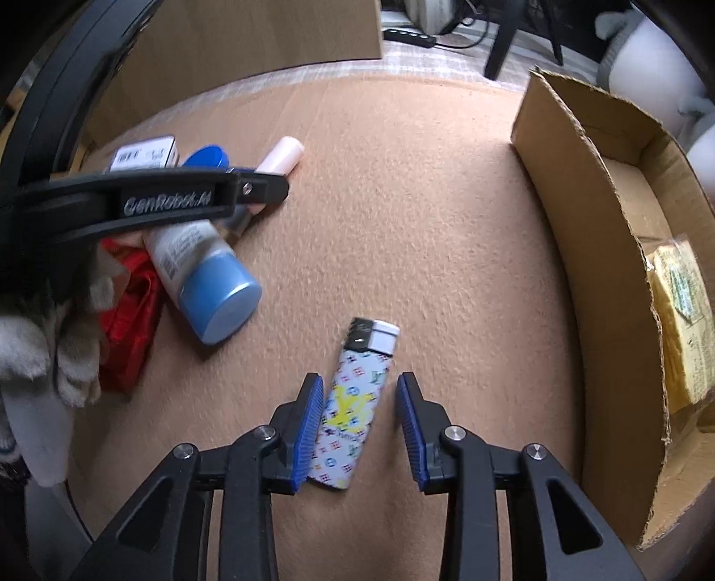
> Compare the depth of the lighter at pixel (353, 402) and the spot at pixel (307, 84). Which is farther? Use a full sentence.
Out of the lighter at pixel (353, 402) and the spot at pixel (307, 84), the one further from the camera is the spot at pixel (307, 84).
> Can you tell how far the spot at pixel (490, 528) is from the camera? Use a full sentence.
From where the picture was taken, the spot at pixel (490, 528) is about 4.0 cm away.
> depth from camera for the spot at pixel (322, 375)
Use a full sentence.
The spot at pixel (322, 375) has a depth from the camera of 13.3 cm.
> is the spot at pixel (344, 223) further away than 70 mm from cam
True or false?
True
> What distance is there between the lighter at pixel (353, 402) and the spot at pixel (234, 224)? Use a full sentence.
The lighter at pixel (353, 402) and the spot at pixel (234, 224) are 12.1 cm apart.
